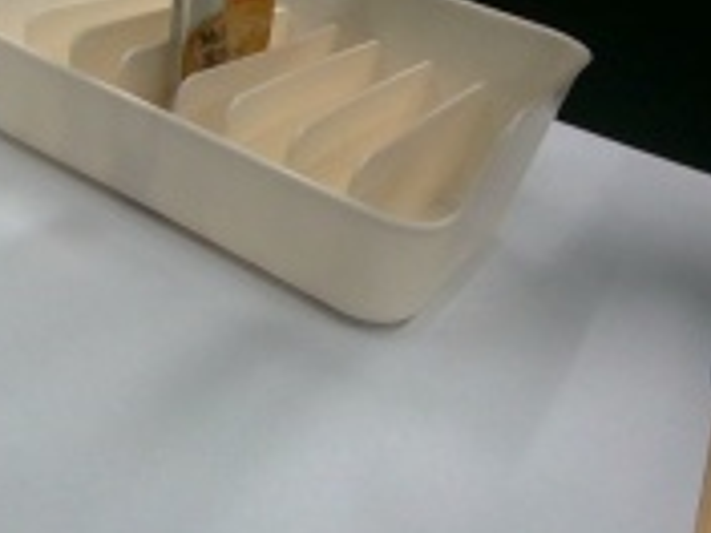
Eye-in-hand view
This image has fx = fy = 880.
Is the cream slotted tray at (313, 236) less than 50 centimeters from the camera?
yes
